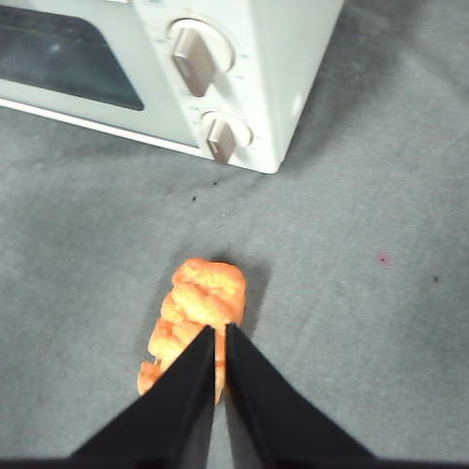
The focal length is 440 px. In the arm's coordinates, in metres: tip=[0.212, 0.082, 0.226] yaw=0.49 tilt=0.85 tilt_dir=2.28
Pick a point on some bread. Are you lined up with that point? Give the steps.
Bread: pixel (195, 308)
Where the gripper would land, going straight down: (287, 403)
Offset right in the image ≈ -0.055 m
Offset up in the image ≈ 0.056 m
Image right, in the arm's axes = (cos(yaw), sin(yaw)) = (cos(0.49), sin(0.49)) = (0.882, 0.471)
Image up, in the arm's axes = (-sin(yaw), cos(yaw)) = (-0.471, 0.882)
Move = offset right · image right + offset up · image up = -0.055 · (0.882, 0.471) + 0.056 · (-0.471, 0.882) = (-0.075, 0.023) m
Goal = tip + move = (0.212, 0.082) + (-0.075, 0.023) = (0.137, 0.105) m
Distance to move = √((-0.075)² + 0.023²) = 0.078 m
Lined up (within 0.02 m)? 0.078 ≥ 0.02, so no
